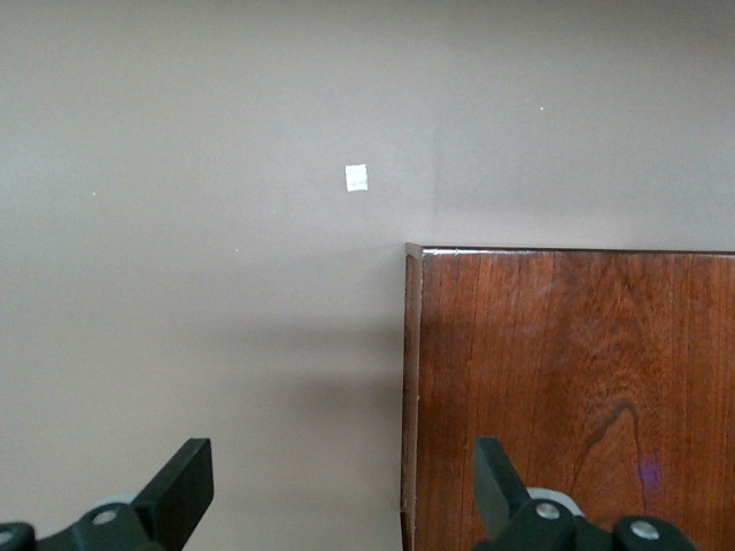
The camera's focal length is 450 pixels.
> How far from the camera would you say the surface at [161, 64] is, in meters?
approximately 0.52 m
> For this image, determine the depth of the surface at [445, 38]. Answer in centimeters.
approximately 51 cm
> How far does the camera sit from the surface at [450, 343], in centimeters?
approximately 33 cm
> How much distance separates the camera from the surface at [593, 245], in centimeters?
approximately 53 cm
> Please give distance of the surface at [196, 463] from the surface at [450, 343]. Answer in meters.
approximately 0.22 m
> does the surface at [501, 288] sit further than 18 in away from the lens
no
